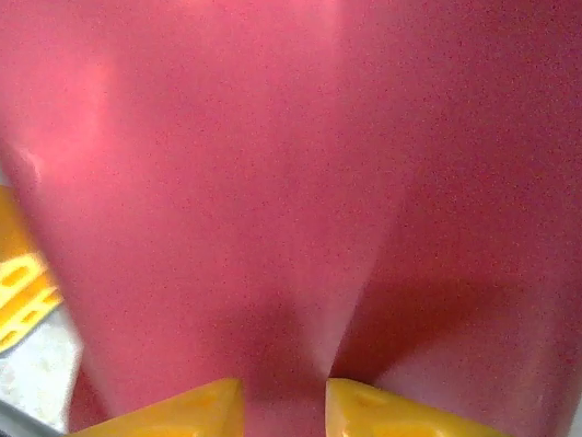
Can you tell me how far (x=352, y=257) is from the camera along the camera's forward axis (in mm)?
101

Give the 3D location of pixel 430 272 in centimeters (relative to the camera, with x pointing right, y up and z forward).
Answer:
(3.0, -1.2, 9.3)

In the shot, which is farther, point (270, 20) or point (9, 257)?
point (9, 257)

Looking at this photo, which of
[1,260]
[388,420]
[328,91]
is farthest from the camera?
[1,260]

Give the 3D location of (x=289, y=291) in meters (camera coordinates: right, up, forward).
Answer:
(0.000, -0.019, 0.113)

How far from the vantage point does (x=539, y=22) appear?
74 millimetres

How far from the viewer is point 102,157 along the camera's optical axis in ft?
0.447

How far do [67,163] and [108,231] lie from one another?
2.8 cm

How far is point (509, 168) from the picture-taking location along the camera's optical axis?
0.082 m

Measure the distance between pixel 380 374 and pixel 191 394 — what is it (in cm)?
4.8

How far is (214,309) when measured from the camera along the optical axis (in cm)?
12.7

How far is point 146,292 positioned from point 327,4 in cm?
10.2

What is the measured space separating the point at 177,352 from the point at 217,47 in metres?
0.094

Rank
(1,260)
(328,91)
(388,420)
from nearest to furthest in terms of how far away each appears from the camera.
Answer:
1. (388,420)
2. (328,91)
3. (1,260)

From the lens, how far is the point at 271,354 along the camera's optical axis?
120 millimetres

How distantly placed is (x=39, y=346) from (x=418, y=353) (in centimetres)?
24.4

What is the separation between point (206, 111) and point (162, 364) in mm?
87

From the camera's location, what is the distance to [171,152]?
0.122 meters

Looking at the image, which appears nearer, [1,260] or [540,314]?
[540,314]

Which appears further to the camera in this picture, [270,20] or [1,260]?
[1,260]

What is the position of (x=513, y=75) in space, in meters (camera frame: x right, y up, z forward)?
(0.040, 0.026, 0.078)

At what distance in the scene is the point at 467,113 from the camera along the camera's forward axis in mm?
83

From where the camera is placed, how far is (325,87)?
95 mm
